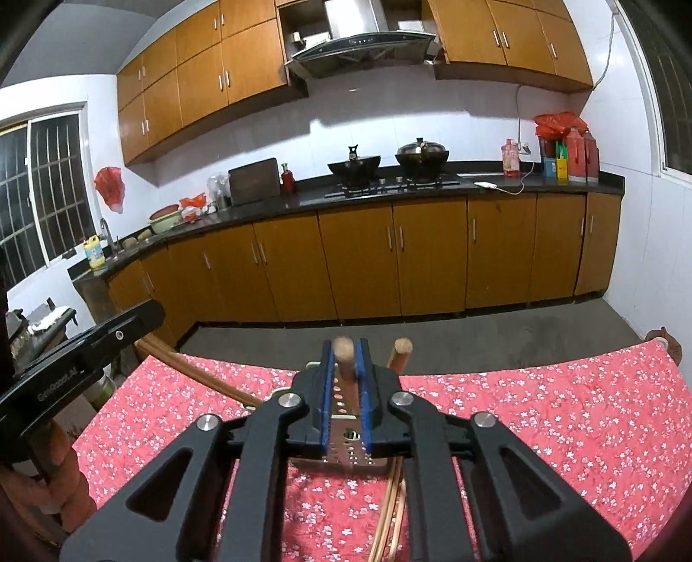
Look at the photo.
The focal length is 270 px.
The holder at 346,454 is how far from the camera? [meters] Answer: The holder at 346,454 sits about 0.24 metres away.
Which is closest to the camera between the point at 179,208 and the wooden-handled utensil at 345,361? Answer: That would be the wooden-handled utensil at 345,361.
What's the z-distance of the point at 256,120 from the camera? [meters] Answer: I'd say 1.62 metres.
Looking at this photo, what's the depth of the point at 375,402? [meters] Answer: Depth: 0.08 metres.
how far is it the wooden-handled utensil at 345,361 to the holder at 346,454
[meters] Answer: That's roughly 0.20 metres.
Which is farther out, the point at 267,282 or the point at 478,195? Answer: It's the point at 267,282.
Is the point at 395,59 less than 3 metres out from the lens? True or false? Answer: True.
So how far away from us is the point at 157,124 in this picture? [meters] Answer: Roughly 1.35 metres from the viewpoint.
